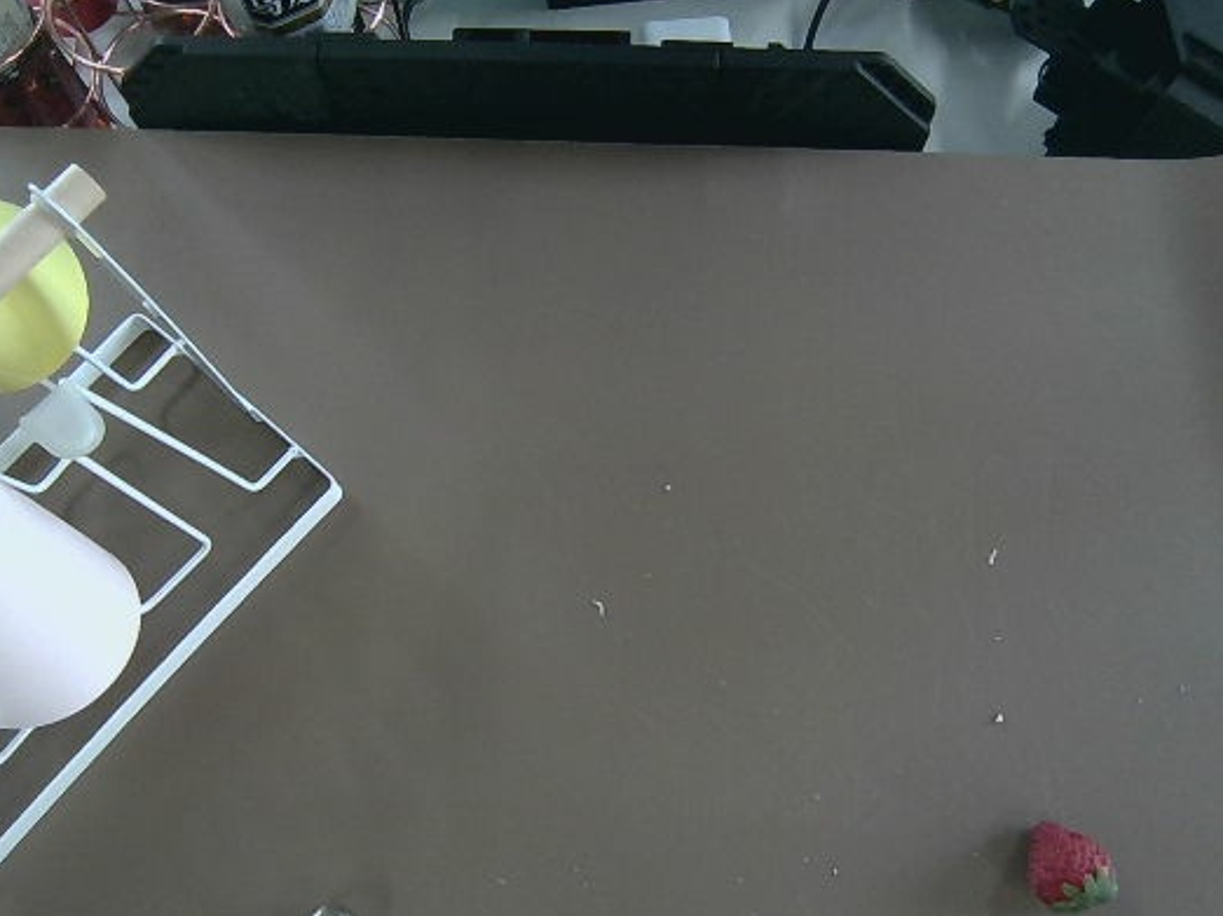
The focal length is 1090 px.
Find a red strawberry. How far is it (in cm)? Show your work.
Location: (1071, 875)
Endpoints: (1073, 832), (1073, 910)
Apparent size = 910 - 832 = 78 px
True size ~ 3.0 cm
Depth = focal length * true size / apparent size = 1090 * 3.0 / 78 = 41.9 cm
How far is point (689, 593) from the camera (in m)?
0.484
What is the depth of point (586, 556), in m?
0.489
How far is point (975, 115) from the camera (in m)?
0.652
